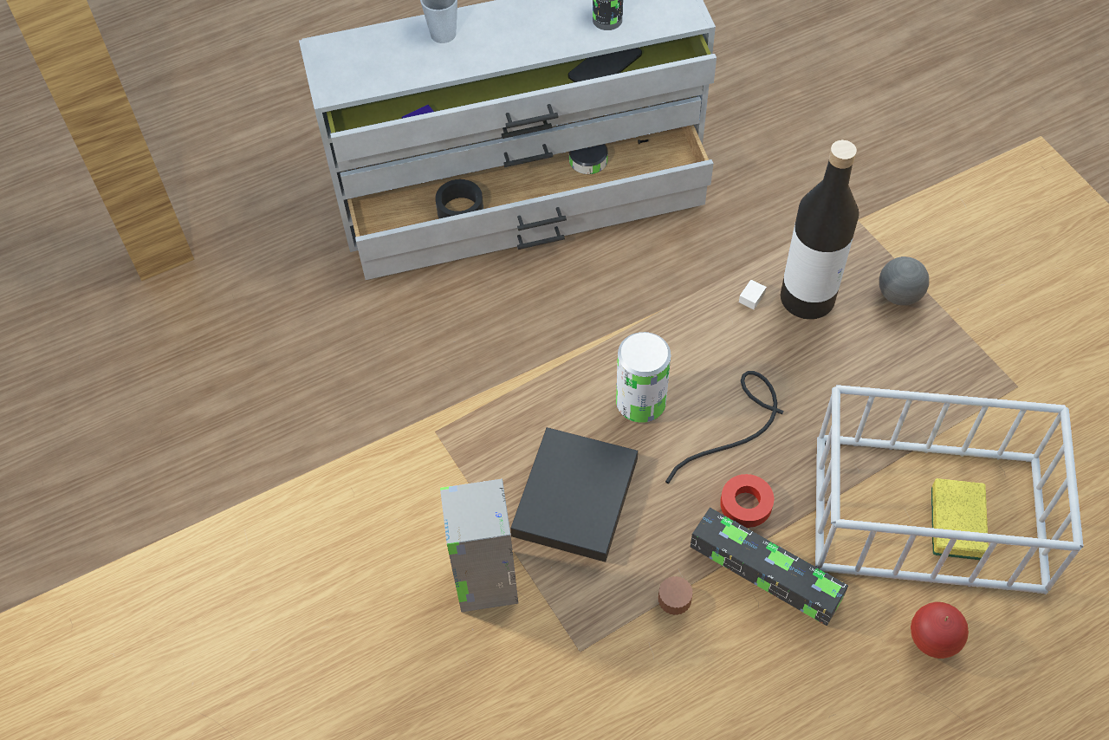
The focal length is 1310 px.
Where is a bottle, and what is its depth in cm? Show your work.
Position in the image: (821, 239)
Opposite edges: (795, 222), (852, 236)
Apparent size = sqrt((852 - 795)**2 + (236 - 222)**2) = 59 px
True size ~ 7.4 cm
Distance from the camera = focal length * true size / apparent size = 1310 * 7.4 / 59 = 164.3 cm
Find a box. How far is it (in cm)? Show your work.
Position in the image: (574, 494)
Opposite edges: (528, 479), (622, 508)
Apparent size = sqrt((622 - 528)**2 + (508 - 479)**2) = 98 px
True size ~ 12.3 cm
Distance from the camera = focal length * true size / apparent size = 1310 * 12.3 / 98 = 164.4 cm
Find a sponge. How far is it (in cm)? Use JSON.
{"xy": [959, 515], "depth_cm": 160.4}
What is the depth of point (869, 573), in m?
1.58
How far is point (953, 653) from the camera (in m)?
1.50
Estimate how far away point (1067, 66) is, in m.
3.13
